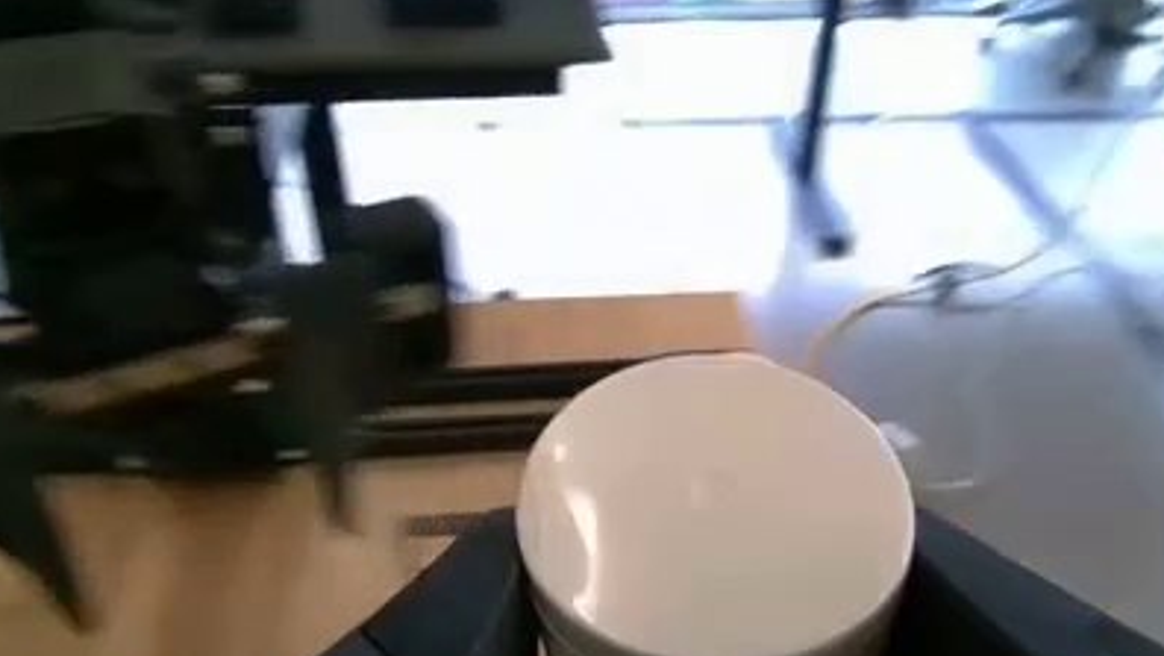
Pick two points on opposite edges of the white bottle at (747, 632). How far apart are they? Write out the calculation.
Physical size ≈ 3.1 cm
Endpoints: (545, 632), (883, 632)
Size in pixels = 883 − 545 = 338 px
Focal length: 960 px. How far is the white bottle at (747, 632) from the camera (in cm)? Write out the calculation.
Depth = focal length × physical size / size in pixels = 960 × 3.1 / 338 = 8.8 cm
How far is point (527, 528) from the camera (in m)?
0.09
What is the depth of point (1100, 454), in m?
2.00
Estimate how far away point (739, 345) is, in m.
0.79
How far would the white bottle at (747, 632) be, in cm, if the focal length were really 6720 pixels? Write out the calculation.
Depth = focal length × physical size / size in pixels = 6720 × 3.1 / 338 = 61.6 cm
